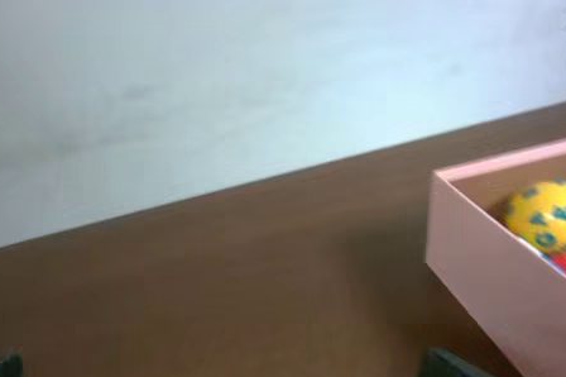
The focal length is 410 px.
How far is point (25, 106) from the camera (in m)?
0.539
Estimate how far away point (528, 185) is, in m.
0.376
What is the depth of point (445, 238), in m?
0.370
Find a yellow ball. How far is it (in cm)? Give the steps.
Location: (555, 213)
Edges: (554, 181), (554, 253)
Span in the image = 253 − 181 = 72 px
Real span ≈ 6.1 cm
Distance from the camera = focal length × real span / span in the image = 410 × 6.1 / 72 = 34.7 cm
